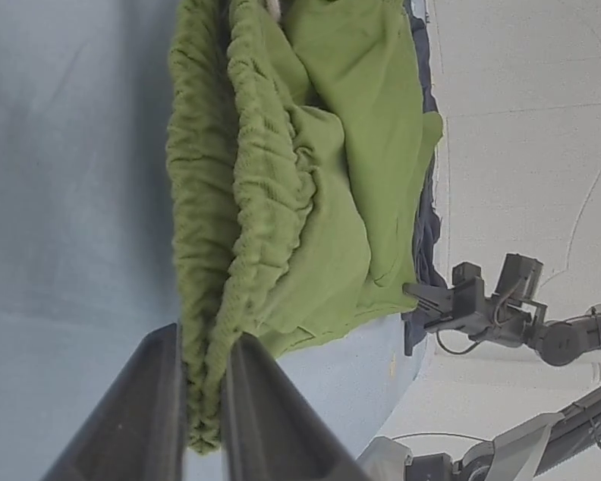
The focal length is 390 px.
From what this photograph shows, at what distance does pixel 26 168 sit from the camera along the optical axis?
9.0cm

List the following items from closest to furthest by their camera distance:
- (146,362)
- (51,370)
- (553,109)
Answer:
(146,362)
(51,370)
(553,109)

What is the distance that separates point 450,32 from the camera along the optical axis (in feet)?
3.518

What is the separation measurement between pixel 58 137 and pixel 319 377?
0.274 meters

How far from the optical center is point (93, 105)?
0.352 ft

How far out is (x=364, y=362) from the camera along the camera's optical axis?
0.457 m

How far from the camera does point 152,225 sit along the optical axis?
0.454 feet

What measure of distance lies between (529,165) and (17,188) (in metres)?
1.105

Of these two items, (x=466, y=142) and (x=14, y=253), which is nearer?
(x=14, y=253)

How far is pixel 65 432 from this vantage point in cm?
11.1

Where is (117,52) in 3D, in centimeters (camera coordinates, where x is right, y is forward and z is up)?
(-6.0, 11.2, 6.2)

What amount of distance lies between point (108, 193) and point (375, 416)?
1.755 ft

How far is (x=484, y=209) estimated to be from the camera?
100.3 cm

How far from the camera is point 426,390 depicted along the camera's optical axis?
3.217 ft

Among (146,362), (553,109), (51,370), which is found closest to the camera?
(146,362)

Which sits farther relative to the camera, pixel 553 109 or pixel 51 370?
pixel 553 109

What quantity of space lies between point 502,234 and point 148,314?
1.009 metres

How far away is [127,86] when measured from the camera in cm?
11.9

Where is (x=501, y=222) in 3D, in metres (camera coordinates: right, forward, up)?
(0.502, 0.984, 0.024)

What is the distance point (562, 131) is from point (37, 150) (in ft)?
3.755

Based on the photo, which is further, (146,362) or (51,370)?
(51,370)

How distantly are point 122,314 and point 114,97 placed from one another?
0.075 m

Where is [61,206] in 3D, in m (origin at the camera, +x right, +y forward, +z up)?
(-0.069, 0.102, 0.007)
